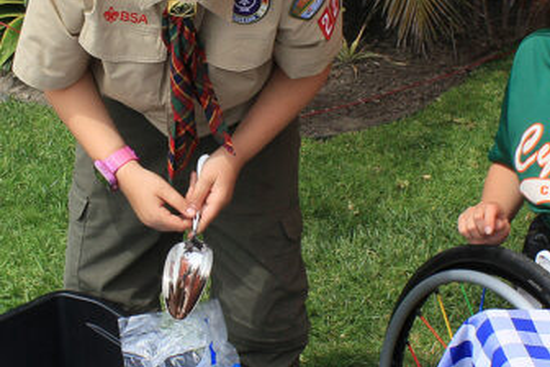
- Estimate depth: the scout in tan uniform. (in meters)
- around 1.71 m
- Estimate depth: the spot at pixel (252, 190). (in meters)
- around 1.90 m
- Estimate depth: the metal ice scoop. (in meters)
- around 1.70 m
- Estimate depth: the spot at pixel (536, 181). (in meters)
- around 1.79 m
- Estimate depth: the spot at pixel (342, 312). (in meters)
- around 2.48 m
